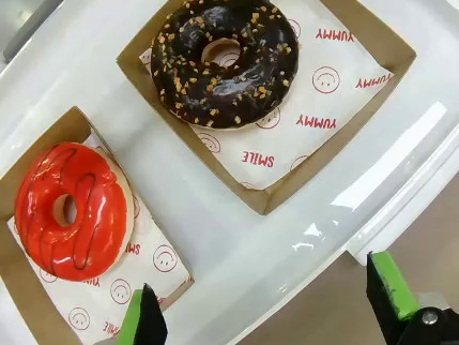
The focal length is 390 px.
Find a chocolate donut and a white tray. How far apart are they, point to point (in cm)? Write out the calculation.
Chocolate donut: pixel (209, 94), depth ≈ 21.9 cm
White tray: pixel (249, 260), depth ≈ 23.7 cm
Offset across the image ≈ 10.4 cm
Depth offset = 23.7 - 21.9 = 1.8 cm
Distance = √(offset across the image² + depth offset²) = √(10.4² + 1.8²) = 10.6 cm
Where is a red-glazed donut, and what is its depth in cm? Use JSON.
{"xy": [76, 252], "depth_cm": 23.2}
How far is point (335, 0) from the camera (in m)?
0.228
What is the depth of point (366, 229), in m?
0.206
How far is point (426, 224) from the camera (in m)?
0.222
